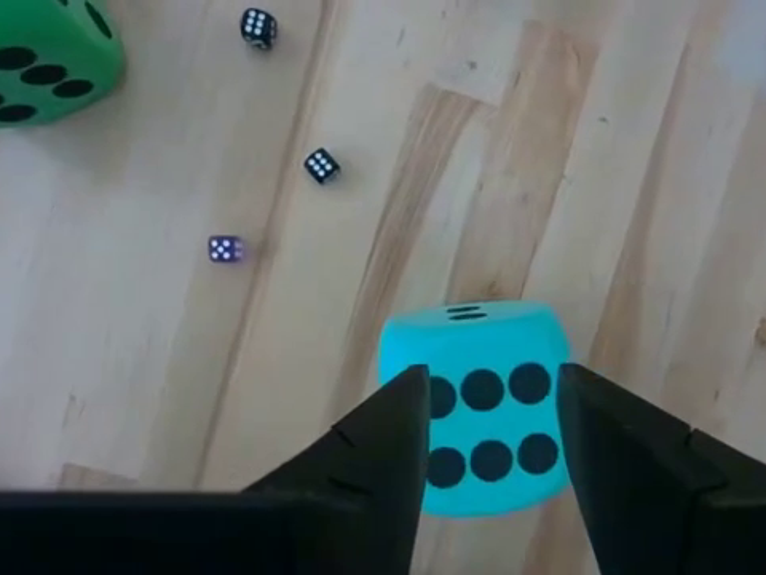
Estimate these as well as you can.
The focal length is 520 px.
[request] Direction in the image for moving the bright green die @ x=27, y=53 to the teal die @ x=489, y=345? Answer up or down.
[reply] down
[request] Quick check: is the end effector to the right of the bright green die @ x=27, y=53? Reply YES or NO.
[reply] YES
[request] Find the teal die @ x=489, y=345 in the image. Is the bright green die @ x=27, y=53 to the right or left of it?
[reply] left
